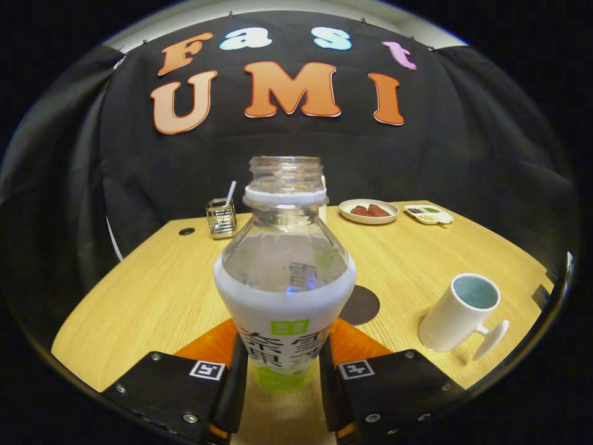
(1) Can you see a wooden table?
Solution: Yes
(2) how far is pixel (249,112) from pixel (277,191) in real life
(Unit: centimeters)
Solution: 70.7 cm
(3) Compute the depth of pixel (395,298) in camera coordinates. (Unit: centimeters)
Solution: 26.9 cm
(4) What's the distance to the divided dish from the camera position (centimeters)? (Use 'NOT_FOUND' if it's out of view.)
Solution: 58.4 cm
